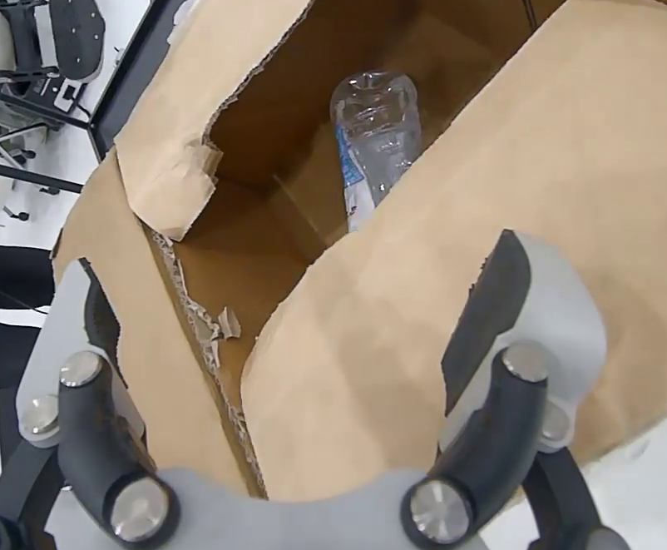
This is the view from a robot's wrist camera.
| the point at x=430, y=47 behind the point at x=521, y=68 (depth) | 17.6 cm |
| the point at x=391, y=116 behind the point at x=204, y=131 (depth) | 7.7 cm |
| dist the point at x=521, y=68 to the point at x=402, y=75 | 17.4 cm |
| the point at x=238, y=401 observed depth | 20.3 cm |
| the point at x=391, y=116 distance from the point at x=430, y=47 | 7.9 cm |
